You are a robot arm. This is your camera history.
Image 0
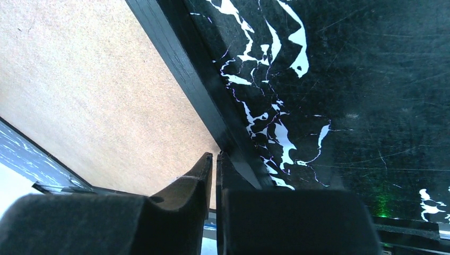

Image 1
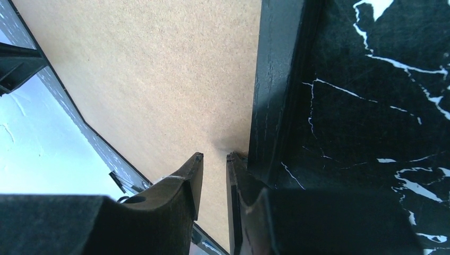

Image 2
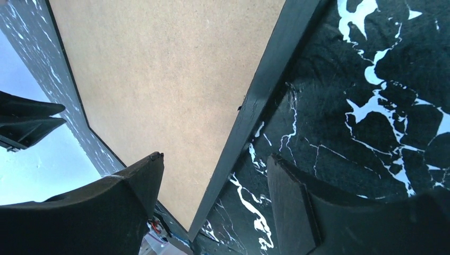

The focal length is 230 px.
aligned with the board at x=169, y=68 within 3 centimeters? nope
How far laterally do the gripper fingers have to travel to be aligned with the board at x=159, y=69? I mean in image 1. left: 3.6 centimeters
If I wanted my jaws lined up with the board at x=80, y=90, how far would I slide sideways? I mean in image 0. left: 9.8 centimeters
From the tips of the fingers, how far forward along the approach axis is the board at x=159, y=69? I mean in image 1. 4.9 centimeters
